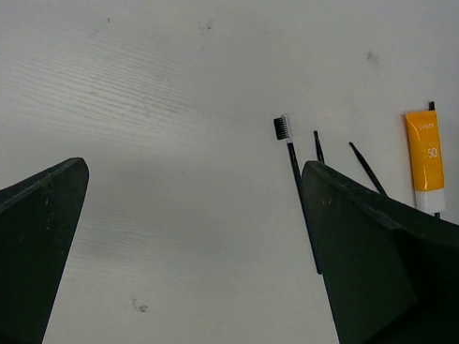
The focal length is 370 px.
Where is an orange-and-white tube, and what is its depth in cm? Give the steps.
Position in the image: (422, 123)
Edge pixels: (411, 164), (441, 160)
Size in the image = √((441 - 411)² + (164 - 160)²) = 30 px
Physical size ≈ 3.4 cm
Depth = focal length × physical size / size in the image = 370 × 3.4 / 30 = 41.9 cm
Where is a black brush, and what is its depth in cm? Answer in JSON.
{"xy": [281, 123], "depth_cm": 37.5}
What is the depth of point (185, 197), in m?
0.348
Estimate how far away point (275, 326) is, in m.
0.373
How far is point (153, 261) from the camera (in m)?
0.338
